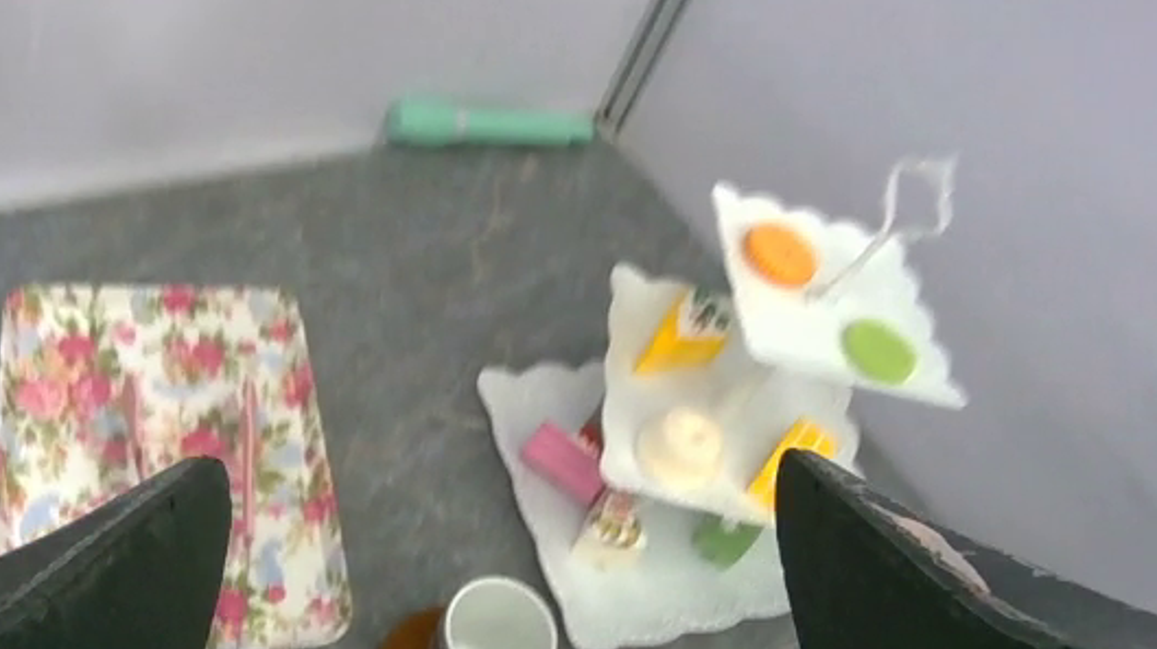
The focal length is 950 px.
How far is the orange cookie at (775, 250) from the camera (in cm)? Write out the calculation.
True size ≈ 4.7 cm
Edges: (752, 227), (806, 281)
Size in the image = sqrt((806 - 752)^2 + (281 - 227)^2) = 76 px
Depth = focal length * true size / size in the image = 950 * 4.7 / 76 = 58.8 cm
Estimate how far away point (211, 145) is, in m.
0.842
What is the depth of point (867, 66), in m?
0.866
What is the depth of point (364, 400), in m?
0.740
